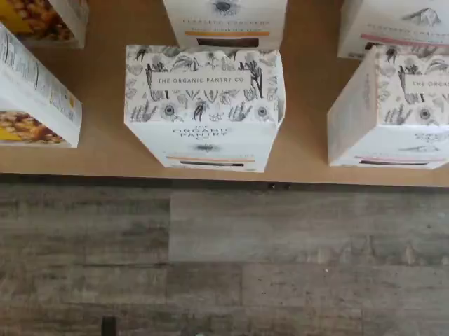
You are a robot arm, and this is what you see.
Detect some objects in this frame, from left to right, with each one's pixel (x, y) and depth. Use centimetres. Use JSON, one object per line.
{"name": "white cracker box", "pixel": [217, 110], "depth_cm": 32.2}
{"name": "white cracker box", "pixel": [220, 24], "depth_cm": 44.6}
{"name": "white cracker box", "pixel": [393, 110], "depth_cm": 32.3}
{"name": "white cracker box", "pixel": [421, 27], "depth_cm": 42.7}

